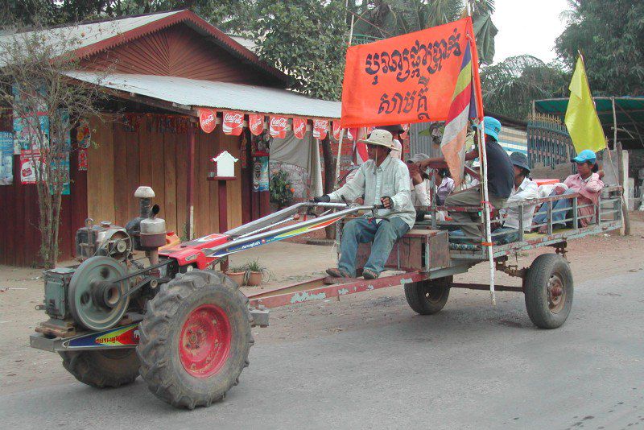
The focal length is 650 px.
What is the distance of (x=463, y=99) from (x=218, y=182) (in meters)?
7.11

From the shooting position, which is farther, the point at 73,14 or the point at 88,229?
the point at 73,14

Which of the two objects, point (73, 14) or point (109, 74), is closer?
point (109, 74)

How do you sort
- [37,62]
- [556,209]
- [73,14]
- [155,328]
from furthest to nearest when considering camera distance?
[73,14] → [37,62] → [556,209] → [155,328]

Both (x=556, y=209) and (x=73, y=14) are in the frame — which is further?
(x=73, y=14)

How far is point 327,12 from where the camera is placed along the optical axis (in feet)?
49.8

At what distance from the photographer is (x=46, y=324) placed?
178 inches

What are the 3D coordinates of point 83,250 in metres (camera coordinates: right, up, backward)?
(-1.77, -0.27, -4.84)

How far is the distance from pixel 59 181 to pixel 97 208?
5.66 ft

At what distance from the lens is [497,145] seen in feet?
22.1

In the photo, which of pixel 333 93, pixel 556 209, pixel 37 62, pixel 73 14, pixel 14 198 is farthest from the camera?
pixel 73 14

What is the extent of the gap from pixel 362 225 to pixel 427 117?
1431mm

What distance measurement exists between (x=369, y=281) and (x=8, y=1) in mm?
15744

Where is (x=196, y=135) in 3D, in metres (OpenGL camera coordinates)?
(-2.55, 1.62, -13.27)

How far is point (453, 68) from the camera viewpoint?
656cm

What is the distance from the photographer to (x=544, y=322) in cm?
672

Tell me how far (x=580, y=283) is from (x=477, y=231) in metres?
3.78

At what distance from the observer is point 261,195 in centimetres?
1477

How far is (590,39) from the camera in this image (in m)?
24.0

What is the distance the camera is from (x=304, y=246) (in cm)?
1412

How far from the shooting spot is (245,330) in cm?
473

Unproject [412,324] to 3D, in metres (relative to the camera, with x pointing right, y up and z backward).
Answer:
(1.01, -1.22, -7.27)

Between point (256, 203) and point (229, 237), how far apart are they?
375 inches
